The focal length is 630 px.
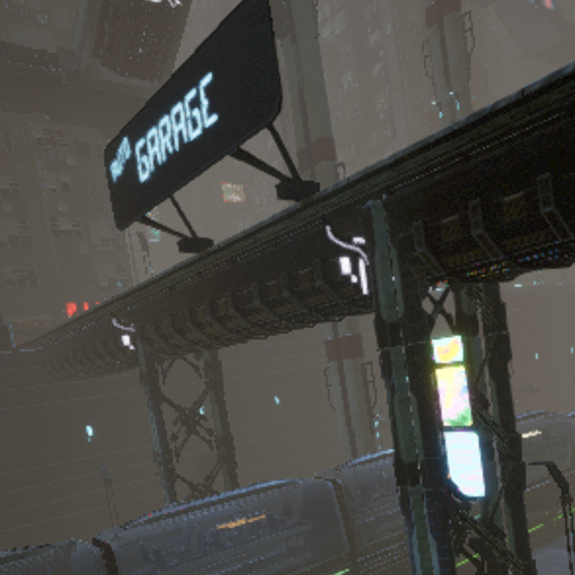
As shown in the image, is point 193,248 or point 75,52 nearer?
point 193,248

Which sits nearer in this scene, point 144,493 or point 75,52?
point 144,493

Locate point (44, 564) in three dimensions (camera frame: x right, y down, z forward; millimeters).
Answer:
(-12624, 14529, 32258)

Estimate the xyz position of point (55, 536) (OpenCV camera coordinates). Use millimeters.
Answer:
(-12133, 13276, 32863)

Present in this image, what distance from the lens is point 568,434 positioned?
111 feet

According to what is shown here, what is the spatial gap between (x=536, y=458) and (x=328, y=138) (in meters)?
19.6

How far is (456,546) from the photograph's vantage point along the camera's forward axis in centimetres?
1329

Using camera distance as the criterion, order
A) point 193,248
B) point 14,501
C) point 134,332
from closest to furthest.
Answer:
point 193,248 < point 134,332 < point 14,501

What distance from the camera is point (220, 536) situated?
21.4 meters

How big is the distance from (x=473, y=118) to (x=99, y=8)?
3167 centimetres

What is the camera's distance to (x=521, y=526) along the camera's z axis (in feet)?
43.2

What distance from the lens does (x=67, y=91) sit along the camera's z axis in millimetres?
40385

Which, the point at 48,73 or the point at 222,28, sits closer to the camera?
the point at 222,28

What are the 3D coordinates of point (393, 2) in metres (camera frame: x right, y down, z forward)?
(11.22, -27.42, 69.77)

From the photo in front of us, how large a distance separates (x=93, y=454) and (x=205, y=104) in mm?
26959

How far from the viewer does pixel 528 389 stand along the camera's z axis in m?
52.0

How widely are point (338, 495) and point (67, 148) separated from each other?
35.0m

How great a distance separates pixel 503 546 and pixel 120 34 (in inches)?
1258

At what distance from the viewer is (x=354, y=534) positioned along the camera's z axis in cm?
2160

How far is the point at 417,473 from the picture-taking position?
41.7ft

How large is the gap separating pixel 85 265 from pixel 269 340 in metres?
14.1

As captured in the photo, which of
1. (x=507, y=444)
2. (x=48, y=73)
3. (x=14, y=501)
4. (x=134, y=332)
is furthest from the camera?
(x=48, y=73)

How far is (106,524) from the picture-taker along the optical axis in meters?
34.3
